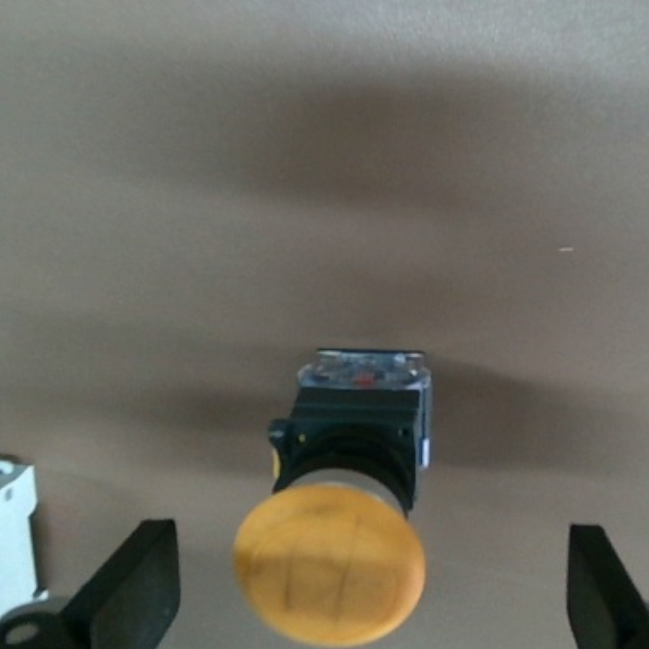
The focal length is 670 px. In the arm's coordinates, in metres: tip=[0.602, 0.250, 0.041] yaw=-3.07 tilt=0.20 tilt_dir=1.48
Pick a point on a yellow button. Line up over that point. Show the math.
Yellow button: at (330, 564)
Going straight down, the gripper lands at: (379, 541)
Offset right in the image ~ -0.007 m
Offset up in the image ~ 0.019 m (measured parallel to the ground, though from here the point appears below the landing spot)
Image right, in the arm's axes = (cos(yaw), sin(yaw)) = (cos(-3.07), sin(-3.07)) = (-0.997, -0.072)
Image up, in the arm's axes = (-sin(yaw), cos(yaw)) = (0.072, -0.997)
Move = offset right * image right + offset up * image up = -0.007 * (-0.997, -0.072) + 0.019 * (0.072, -0.997) = (0.008, -0.018) m
Target = tip + move = (0.602, 0.250) + (0.008, -0.018) = (0.610, 0.232) m
Length of the move = sqrt(0.008**2 + (-0.018)**2) = 0.01970 m
Lined up to begin with (within 0.02 m)? 0.01970 < 0.02, so yes
